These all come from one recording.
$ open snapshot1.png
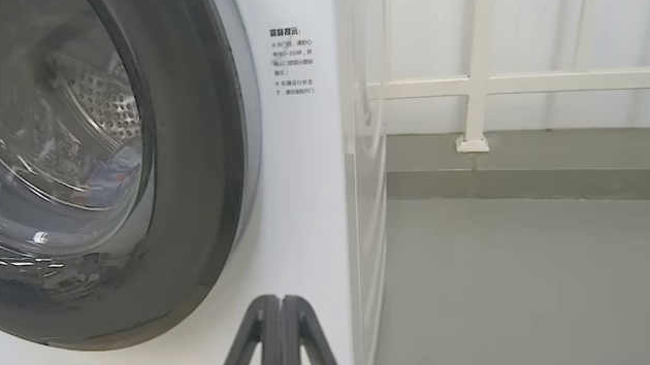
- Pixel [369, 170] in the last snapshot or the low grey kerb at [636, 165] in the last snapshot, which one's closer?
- pixel [369, 170] in the last snapshot
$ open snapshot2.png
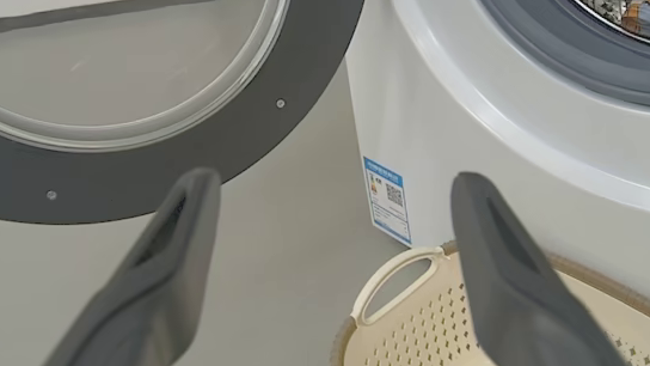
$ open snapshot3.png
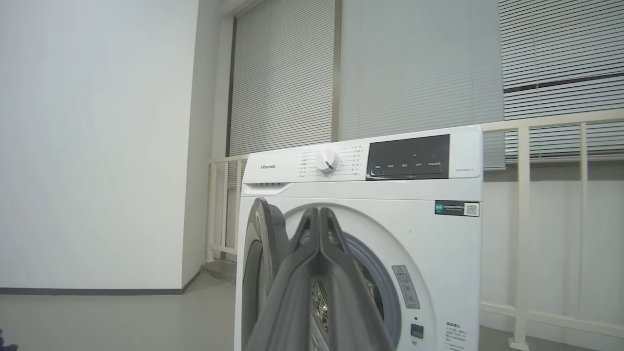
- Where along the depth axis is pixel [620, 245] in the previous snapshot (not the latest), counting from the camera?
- I'd estimate 46.3 centimeters.
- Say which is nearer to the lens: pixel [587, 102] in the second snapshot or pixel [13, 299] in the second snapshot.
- Pixel [587, 102] in the second snapshot.
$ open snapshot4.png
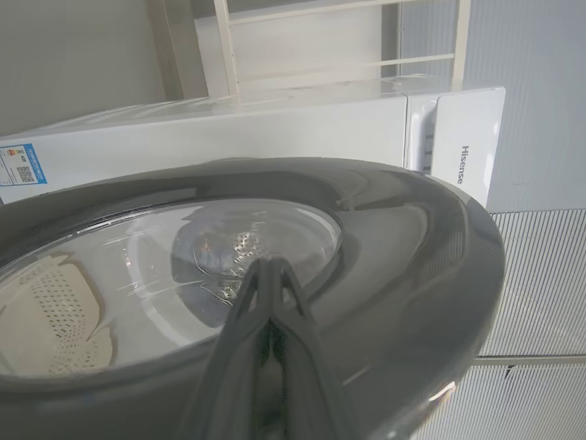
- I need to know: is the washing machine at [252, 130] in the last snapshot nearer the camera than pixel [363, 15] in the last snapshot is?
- yes
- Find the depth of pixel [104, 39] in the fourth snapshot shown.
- The camera is 73.7 centimeters from pixel [104, 39] in the fourth snapshot shown.
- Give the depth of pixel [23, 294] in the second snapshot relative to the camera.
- Its depth is about 78.5 centimeters.
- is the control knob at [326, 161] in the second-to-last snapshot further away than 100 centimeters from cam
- no
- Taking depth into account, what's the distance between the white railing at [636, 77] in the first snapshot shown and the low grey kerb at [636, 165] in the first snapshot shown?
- I get 19.0 centimeters.
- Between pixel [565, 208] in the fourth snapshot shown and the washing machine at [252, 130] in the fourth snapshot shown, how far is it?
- I'd say 126.1 centimeters.
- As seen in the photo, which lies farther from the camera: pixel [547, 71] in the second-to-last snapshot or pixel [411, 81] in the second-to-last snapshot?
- Pixel [411, 81] in the second-to-last snapshot is further away.
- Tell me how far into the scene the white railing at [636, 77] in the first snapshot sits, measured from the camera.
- About 114.9 centimeters from the camera.
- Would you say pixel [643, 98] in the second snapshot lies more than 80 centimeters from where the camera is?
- no
